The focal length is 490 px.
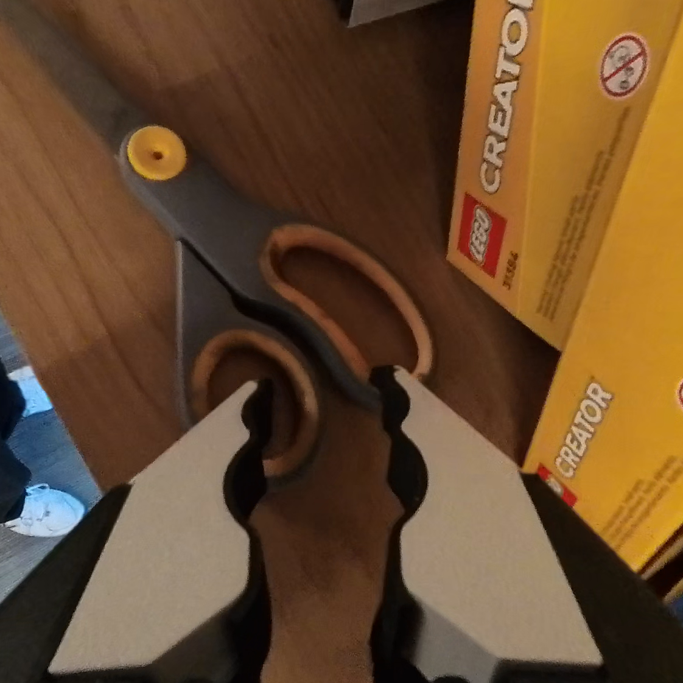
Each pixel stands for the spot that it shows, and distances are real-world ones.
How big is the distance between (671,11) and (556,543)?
0.095 metres

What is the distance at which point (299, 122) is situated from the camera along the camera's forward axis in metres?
0.189

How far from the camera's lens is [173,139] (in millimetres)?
158

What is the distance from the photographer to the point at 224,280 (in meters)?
0.151

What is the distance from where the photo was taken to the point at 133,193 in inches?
6.58

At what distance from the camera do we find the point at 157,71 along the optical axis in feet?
0.596

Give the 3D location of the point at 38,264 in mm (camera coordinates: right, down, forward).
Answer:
(-92, -21, 153)

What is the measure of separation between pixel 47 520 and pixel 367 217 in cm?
121.6

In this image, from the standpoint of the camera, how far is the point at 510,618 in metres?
0.063

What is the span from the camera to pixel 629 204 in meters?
0.098

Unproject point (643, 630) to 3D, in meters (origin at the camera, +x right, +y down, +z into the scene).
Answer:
(0.041, 0.040, 0.062)

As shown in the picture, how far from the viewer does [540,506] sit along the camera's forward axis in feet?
0.274

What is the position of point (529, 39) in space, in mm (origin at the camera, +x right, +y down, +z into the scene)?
(42, -66, 126)

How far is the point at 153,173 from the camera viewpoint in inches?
6.05
